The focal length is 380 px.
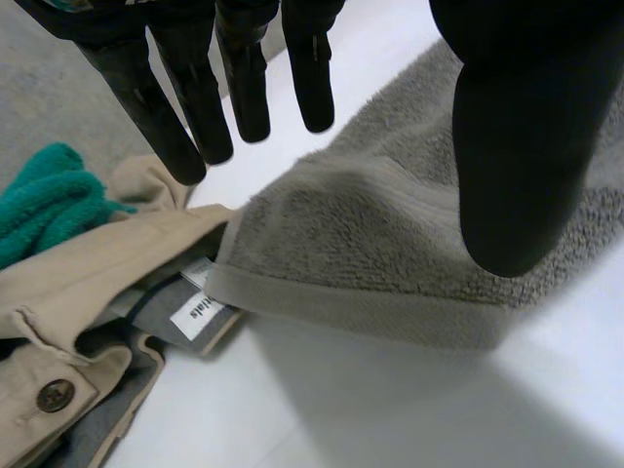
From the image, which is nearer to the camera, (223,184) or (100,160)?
(223,184)

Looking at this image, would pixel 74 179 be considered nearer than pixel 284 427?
No

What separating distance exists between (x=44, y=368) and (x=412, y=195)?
0.754ft

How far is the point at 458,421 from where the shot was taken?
0.147 meters

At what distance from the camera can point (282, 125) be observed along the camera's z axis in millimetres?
400

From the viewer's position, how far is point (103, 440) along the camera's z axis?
205 millimetres

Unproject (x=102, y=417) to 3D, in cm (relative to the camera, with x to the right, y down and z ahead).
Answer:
(-11.8, 10.1, 21.3)

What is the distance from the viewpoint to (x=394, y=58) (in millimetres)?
379

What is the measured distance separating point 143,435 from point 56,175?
193 mm

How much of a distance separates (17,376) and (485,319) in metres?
0.257

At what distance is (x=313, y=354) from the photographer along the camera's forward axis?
0.620 ft

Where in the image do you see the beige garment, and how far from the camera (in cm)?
(89,283), 21.1 cm

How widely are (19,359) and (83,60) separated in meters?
0.446

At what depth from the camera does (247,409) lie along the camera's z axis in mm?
185

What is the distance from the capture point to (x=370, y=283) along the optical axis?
0.514 ft

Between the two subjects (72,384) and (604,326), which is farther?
(72,384)

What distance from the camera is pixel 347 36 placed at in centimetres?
49.6

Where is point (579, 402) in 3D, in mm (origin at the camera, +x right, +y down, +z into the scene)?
(97, 60, 137)
